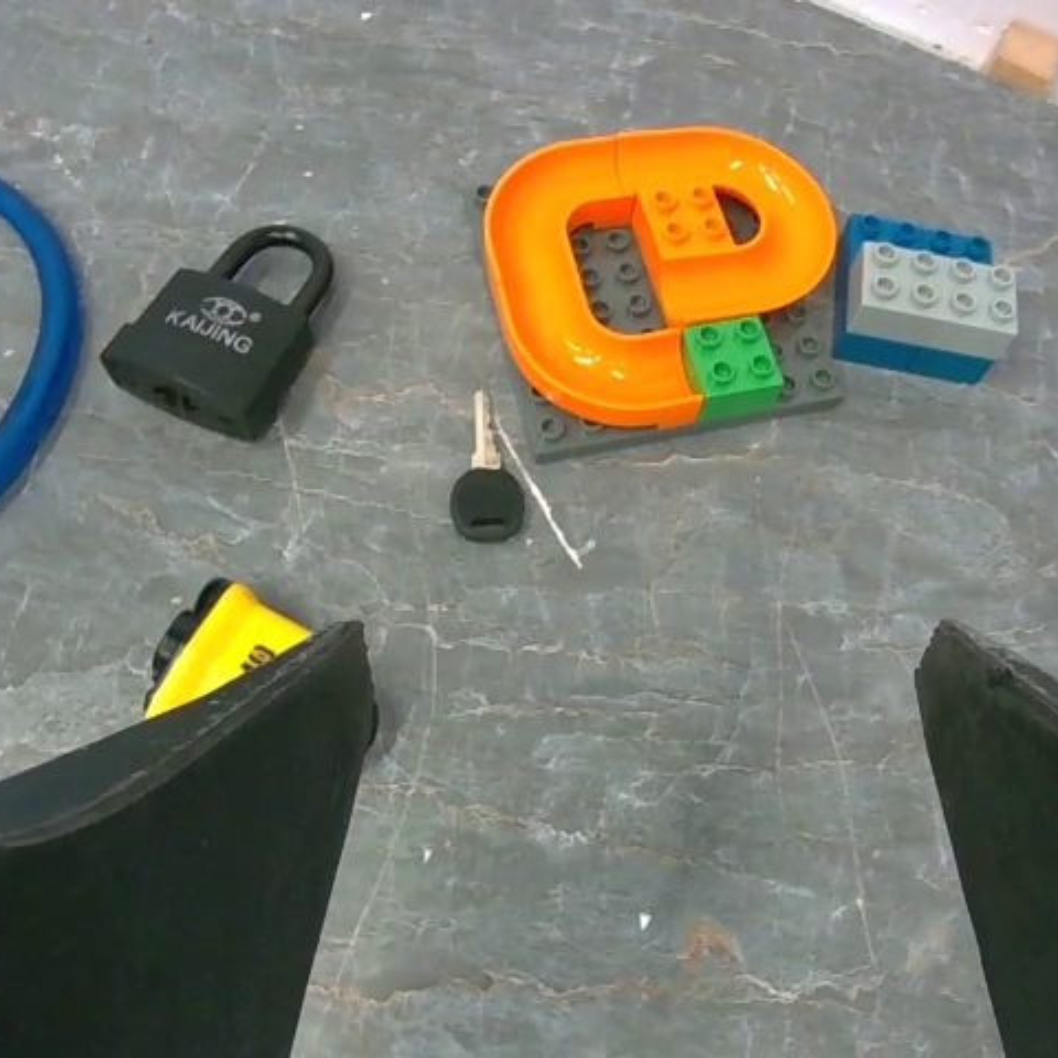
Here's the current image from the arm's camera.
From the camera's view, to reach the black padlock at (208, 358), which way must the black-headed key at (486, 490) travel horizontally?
left
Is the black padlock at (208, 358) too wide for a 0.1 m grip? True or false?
false
